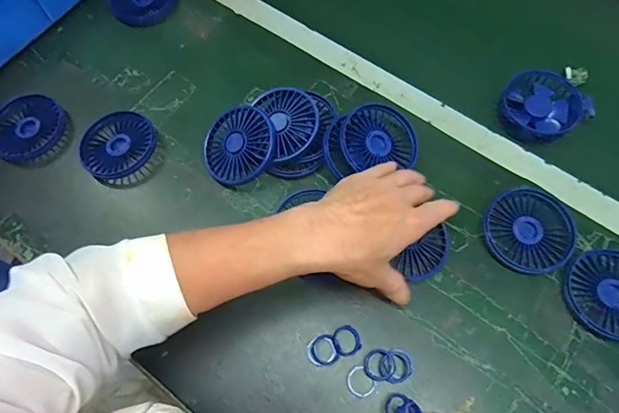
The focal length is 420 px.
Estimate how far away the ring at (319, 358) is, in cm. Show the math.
Endpoints: (307, 354), (340, 354)
Real span ≈ 3.1 cm
Span in the image = 340 - 307 = 33 px
Distance from the camera = focal length * real span / span in the image = 420 * 3.1 / 33 = 39.5 cm
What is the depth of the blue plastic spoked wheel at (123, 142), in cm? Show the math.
Endpoints: (79, 146), (156, 146)
Real span ≈ 8.8 cm
Span in the image = 156 - 79 = 77 px
Distance from the camera = focal length * real span / span in the image = 420 * 8.8 / 77 = 48.0 cm
